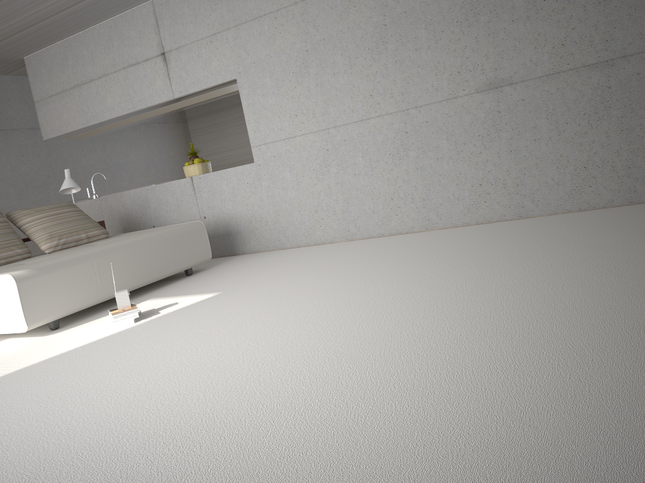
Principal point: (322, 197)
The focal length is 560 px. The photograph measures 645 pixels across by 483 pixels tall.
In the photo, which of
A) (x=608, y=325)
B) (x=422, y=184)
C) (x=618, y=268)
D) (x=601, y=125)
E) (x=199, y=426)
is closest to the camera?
(x=199, y=426)

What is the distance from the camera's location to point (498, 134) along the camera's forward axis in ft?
16.2

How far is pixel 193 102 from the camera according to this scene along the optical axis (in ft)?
23.5

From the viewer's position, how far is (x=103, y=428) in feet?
7.13

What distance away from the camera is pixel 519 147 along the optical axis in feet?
16.0

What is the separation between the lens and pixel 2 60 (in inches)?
303

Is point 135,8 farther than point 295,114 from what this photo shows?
Yes

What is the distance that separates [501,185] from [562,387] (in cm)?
345

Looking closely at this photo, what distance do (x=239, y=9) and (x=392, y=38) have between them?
71.4 inches

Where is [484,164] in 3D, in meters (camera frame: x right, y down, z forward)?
(1.47, -0.30, 5.05)

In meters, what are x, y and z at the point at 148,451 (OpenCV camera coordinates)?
(-0.59, 0.87, 1.89)

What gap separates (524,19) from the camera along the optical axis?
4712 mm

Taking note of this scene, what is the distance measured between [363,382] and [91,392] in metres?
1.38

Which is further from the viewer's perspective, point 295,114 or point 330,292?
point 295,114

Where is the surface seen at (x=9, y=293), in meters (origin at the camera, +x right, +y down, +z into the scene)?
(-2.27, 0.70, 4.03)

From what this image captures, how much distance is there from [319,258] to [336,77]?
1.85 meters

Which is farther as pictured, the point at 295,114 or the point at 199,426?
the point at 295,114

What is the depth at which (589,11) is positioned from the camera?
4.48 metres

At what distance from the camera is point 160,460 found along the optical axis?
1816 mm

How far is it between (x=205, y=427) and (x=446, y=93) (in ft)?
12.8

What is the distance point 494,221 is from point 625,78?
158 cm

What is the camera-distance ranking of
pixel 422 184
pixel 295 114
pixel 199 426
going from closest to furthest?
pixel 199 426 < pixel 422 184 < pixel 295 114

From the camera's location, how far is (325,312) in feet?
10.5
